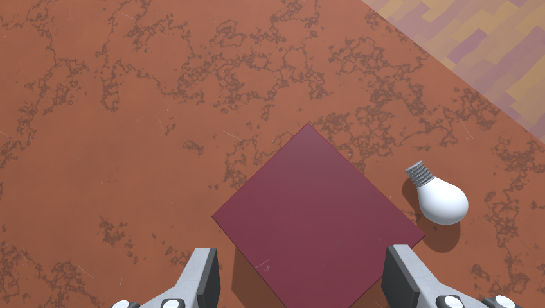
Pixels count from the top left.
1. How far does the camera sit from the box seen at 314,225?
approximately 15.8 cm
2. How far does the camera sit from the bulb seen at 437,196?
approximately 17.7 cm
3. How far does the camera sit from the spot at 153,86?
approximately 26.1 cm
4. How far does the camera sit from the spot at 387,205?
approximately 15.3 cm
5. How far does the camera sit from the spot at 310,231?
approximately 15.8 cm
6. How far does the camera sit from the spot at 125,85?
approximately 26.7 cm
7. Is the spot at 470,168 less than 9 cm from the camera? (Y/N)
N
